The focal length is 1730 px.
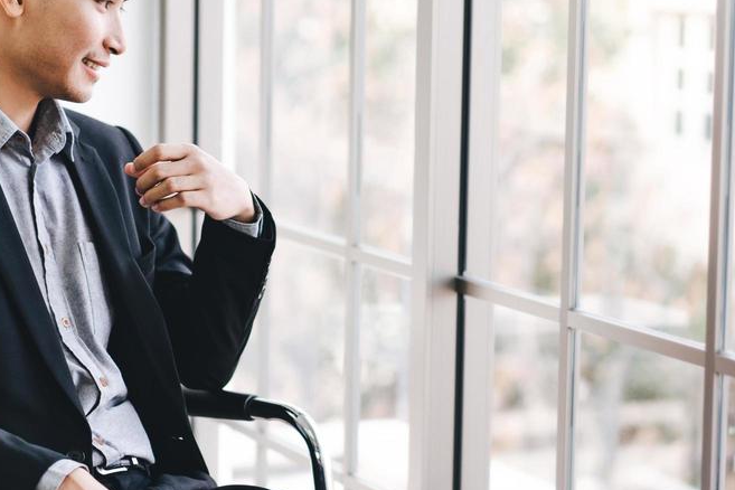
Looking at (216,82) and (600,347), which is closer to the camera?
(600,347)

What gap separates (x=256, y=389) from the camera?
12.1 ft

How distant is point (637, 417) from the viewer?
8.28 feet

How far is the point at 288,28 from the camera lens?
3.46 meters

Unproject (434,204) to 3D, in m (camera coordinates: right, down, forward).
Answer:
(0.11, -0.07, 2.82)

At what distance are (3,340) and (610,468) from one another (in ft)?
3.00

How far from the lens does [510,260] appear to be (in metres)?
2.79

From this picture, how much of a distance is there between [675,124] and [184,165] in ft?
2.30

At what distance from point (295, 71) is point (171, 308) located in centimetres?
90

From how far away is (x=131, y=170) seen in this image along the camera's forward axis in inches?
97.4

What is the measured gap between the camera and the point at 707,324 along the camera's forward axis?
2276 millimetres

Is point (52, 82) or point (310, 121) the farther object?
point (310, 121)

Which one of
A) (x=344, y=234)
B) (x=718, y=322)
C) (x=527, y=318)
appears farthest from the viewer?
(x=344, y=234)

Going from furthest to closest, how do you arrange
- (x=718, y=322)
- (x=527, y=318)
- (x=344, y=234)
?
(x=344, y=234)
(x=527, y=318)
(x=718, y=322)

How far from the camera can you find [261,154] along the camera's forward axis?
3.54 meters

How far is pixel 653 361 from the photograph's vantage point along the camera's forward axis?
8.05 ft

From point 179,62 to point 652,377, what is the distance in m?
1.65

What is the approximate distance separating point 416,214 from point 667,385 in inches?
24.3

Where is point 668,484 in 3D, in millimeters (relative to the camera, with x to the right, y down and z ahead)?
(434, 346, 2485)

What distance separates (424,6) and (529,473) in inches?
30.8

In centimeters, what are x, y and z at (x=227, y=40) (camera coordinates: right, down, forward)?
(-30, -44, 377)

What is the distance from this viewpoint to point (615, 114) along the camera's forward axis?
2545 millimetres

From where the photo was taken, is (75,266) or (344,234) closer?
(75,266)
